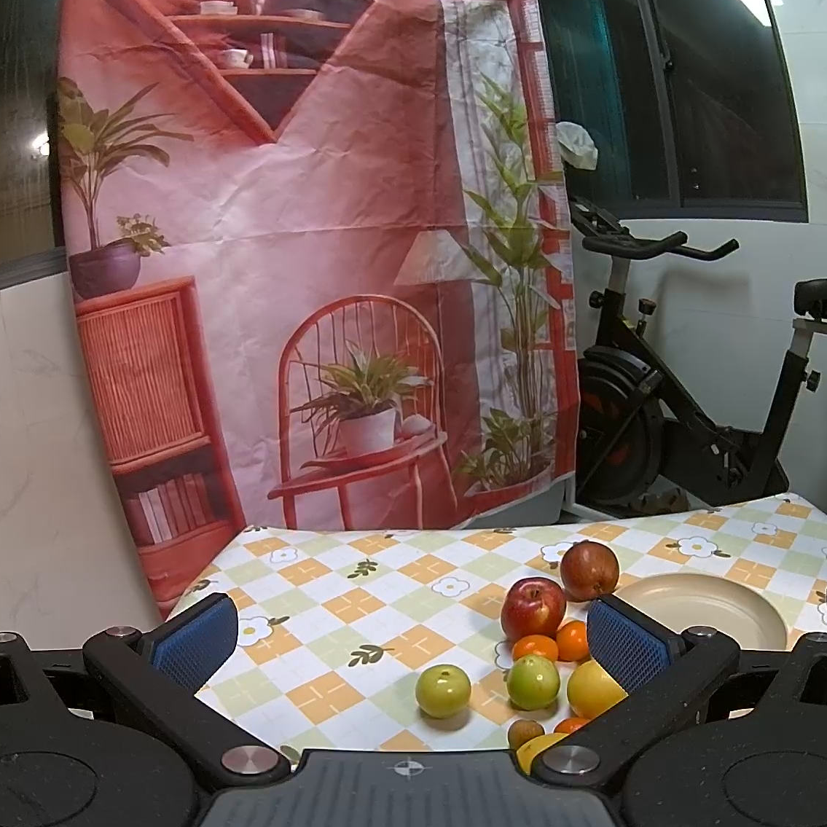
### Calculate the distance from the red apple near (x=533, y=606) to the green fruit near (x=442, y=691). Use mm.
123

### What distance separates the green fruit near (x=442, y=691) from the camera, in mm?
418

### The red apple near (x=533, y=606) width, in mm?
64

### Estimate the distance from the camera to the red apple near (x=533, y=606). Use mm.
486

